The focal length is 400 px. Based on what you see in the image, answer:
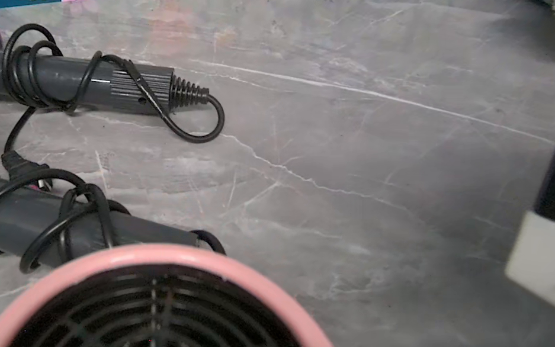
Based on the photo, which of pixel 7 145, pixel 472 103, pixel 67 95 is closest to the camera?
pixel 7 145

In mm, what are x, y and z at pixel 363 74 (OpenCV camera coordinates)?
(66, -78, 359)

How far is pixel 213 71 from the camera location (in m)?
0.342

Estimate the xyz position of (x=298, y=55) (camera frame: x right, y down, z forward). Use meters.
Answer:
(0.016, -0.100, 0.374)

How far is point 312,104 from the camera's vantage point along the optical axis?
323mm

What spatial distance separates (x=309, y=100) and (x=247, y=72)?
59 mm

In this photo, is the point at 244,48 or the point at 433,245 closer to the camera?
the point at 433,245

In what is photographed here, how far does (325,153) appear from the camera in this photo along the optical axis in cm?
28.6

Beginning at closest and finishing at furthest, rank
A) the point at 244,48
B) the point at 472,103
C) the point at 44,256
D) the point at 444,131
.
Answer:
the point at 44,256
the point at 444,131
the point at 472,103
the point at 244,48

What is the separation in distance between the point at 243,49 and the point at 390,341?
259mm

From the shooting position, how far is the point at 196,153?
0.885ft

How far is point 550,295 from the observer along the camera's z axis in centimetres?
13.8

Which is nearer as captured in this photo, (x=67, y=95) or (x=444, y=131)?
(x=67, y=95)

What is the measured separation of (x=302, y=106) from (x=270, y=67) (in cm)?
5.9

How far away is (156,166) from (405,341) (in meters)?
0.159

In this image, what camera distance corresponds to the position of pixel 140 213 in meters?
0.228

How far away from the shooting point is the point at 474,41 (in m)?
0.416

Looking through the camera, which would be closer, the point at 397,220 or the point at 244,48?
the point at 397,220

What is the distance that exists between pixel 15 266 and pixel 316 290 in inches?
6.22

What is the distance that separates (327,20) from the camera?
42.9cm

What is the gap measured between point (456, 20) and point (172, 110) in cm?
30.4

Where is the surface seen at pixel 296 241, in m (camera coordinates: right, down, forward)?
(0.007, 0.035, 0.234)

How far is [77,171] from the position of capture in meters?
0.243
